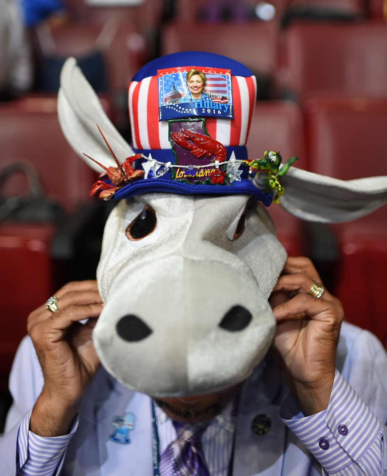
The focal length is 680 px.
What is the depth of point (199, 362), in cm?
72.8
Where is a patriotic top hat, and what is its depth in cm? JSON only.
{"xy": [191, 125], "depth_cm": 85.7}
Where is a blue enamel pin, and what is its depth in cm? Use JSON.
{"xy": [123, 428], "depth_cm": 107.1}
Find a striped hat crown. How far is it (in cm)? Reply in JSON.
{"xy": [214, 126], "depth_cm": 86.7}
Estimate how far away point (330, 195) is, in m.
0.982
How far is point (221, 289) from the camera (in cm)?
74.9
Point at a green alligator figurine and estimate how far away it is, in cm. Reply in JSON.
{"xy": [270, 173], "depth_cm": 91.4}
